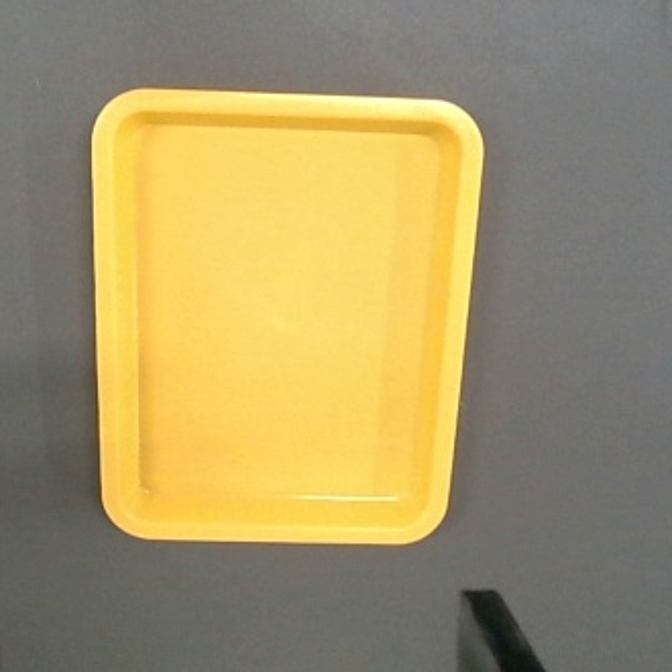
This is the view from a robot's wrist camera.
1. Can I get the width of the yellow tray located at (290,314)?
265 millimetres
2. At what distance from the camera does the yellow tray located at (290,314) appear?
591 millimetres
